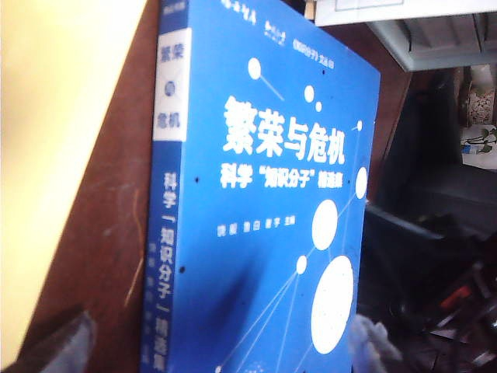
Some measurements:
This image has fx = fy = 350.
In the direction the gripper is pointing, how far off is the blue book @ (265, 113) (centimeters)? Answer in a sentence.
Ignoring sideways offset, the blue book @ (265, 113) is ahead of the fingertips along the gripper's pointing direction by 7.2cm.
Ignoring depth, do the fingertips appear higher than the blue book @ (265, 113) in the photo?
No.
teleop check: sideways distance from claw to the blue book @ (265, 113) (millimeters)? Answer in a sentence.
The lateral shift required before the jaws line up with the blue book @ (265, 113) is 13mm to the right.
